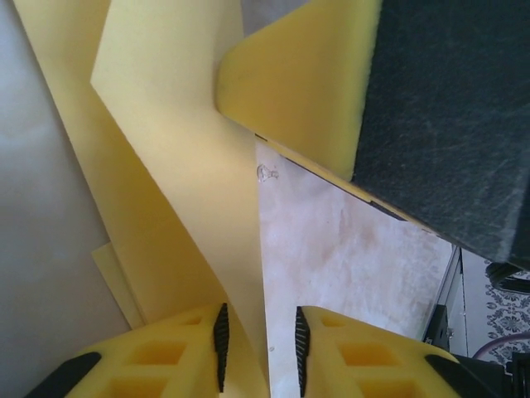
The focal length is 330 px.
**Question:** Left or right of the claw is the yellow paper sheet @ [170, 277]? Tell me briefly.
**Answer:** The lateral correction needed for the yellow paper sheet @ [170, 277] is to the left.

